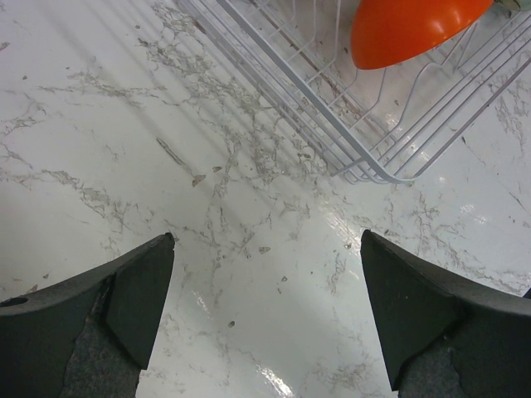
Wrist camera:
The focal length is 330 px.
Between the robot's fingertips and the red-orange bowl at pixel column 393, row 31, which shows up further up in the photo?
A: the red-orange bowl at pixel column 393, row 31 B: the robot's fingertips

A

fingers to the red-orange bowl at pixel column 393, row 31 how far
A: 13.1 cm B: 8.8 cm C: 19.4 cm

C

